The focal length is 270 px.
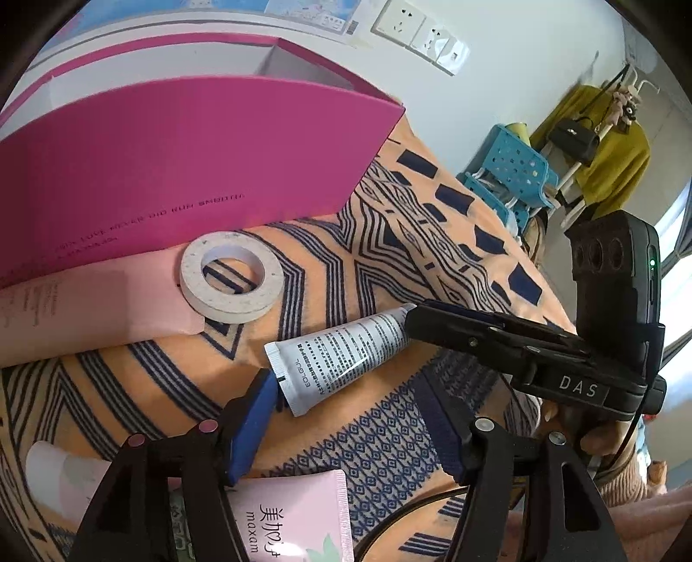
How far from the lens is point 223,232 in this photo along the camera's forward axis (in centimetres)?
14.3

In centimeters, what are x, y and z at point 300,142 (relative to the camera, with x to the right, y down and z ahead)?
(-2.6, -9.0, 12.7)

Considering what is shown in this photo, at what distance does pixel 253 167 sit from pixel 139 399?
13.2cm

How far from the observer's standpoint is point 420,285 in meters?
0.20

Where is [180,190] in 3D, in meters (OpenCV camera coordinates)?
(-0.085, -0.058, 0.108)

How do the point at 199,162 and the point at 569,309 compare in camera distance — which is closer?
the point at 199,162

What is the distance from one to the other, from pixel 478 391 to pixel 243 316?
0.534ft

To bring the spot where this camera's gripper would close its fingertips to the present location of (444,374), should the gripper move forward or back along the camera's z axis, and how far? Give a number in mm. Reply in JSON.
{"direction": "forward", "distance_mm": 36}

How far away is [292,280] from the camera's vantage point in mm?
161

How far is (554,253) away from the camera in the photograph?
1.29m

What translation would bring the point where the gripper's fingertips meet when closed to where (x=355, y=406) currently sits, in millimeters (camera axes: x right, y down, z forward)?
(5, 19, 3)

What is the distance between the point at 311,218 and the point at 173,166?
11.9 centimetres

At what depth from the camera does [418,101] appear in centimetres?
43.0

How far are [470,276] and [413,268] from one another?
0.211 feet

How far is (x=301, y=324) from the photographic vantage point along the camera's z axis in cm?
14.7

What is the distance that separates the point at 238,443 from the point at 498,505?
0.245 ft

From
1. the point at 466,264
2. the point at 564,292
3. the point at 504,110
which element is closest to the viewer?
the point at 466,264

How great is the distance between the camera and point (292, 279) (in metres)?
0.16

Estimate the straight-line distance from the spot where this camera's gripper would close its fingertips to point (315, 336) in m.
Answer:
0.02

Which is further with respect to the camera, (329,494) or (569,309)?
(569,309)

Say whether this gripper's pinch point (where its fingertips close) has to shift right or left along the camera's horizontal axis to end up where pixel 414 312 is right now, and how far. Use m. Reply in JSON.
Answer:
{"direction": "right", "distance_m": 0.036}

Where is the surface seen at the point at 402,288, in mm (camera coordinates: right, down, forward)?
(41, -11, 194)

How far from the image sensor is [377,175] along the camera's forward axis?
284 millimetres

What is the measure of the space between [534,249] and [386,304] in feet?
3.65

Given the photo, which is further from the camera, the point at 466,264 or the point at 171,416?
the point at 466,264

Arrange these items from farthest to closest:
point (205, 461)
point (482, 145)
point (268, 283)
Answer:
point (482, 145)
point (268, 283)
point (205, 461)

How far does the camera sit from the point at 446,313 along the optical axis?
134 mm
